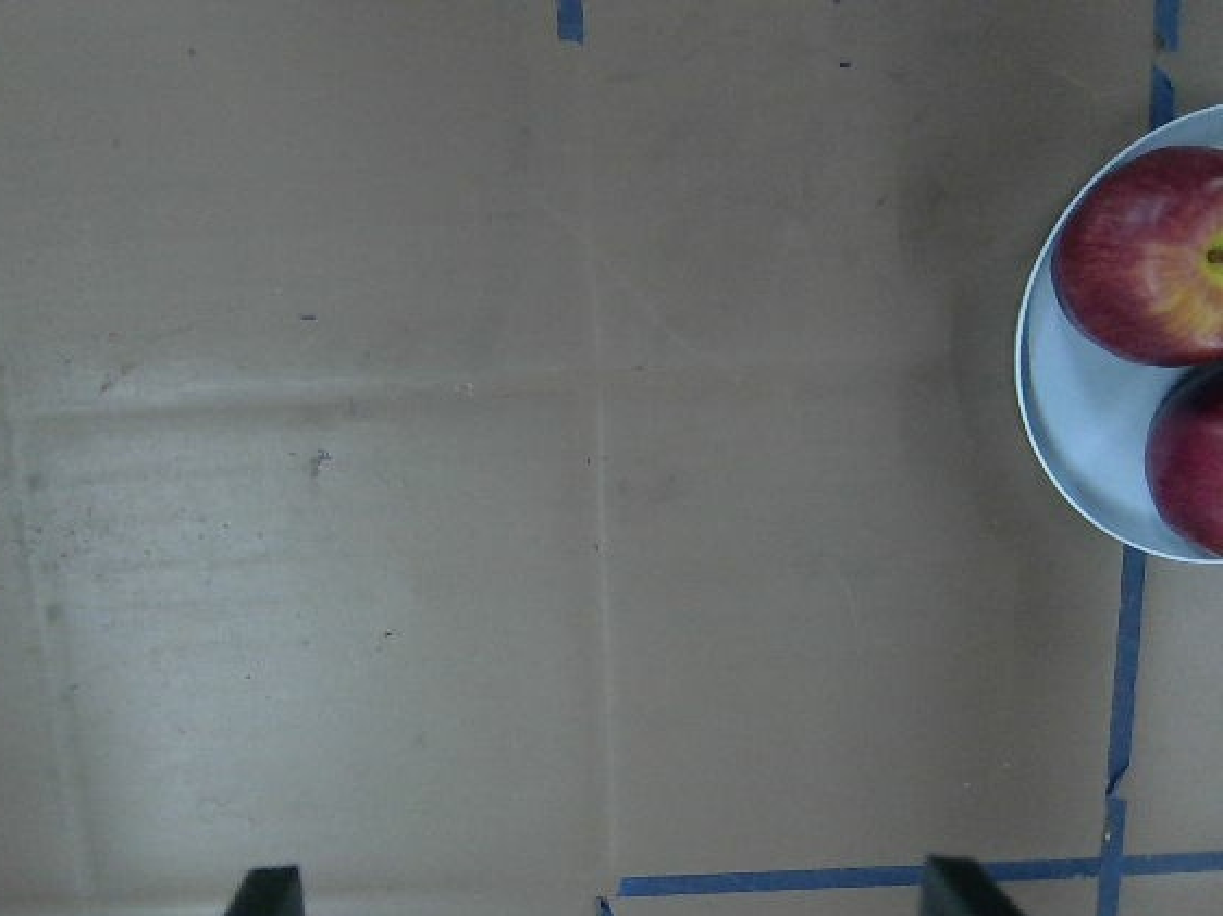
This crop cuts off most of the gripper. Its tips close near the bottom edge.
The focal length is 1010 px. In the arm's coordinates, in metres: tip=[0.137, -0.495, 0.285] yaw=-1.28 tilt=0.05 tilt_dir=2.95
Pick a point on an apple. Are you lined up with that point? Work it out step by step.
Apple: at (1139, 255)
Spot straight below the gripper: (576, 566)
Offset right in the picture: about 0.195 m
Offset up in the picture: about 0.120 m
Picture right, in the arm's axes = (cos(yaw), sin(yaw)) = (cos(-1.28), sin(-1.28)) = (0.287, -0.958)
Picture up, in the arm's axes = (-sin(yaw), cos(yaw)) = (0.958, 0.287)
Move = offset right * picture right + offset up * picture up = 0.195 * (0.287, -0.958) + 0.120 * (0.958, 0.287) = (0.171, -0.152) m
Goal = tip + move = (0.137, -0.495) + (0.171, -0.152) = (0.308, -0.647) m
Length of the move = sqrt(0.171^2 + (-0.152)^2) = 0.229 m
Lined up (within 0.02 m)? 0.229 >= 0.02, so no
